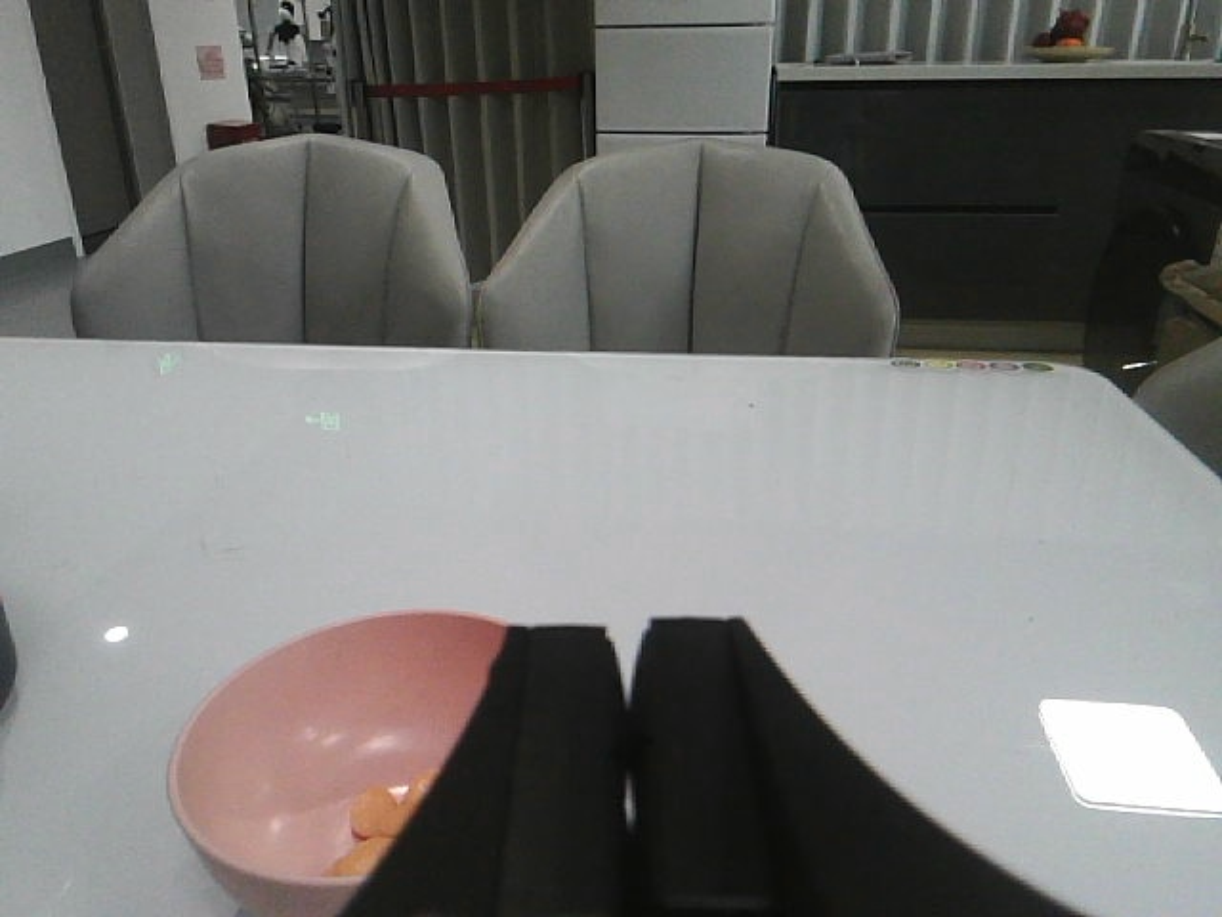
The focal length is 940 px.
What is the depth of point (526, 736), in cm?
8.8
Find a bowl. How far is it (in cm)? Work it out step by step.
Position in the image: (363, 705)
Endpoints: (238, 672), (401, 785)
Span in the image = √((401 − 238)² + (785 − 672)²) = 198 px
Actual span ≈ 7.6 cm
Distance = focal length × actual span / span in the image = 940 × 7.6 / 198 = 36.1 cm
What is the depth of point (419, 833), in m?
0.074
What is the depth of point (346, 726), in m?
0.371
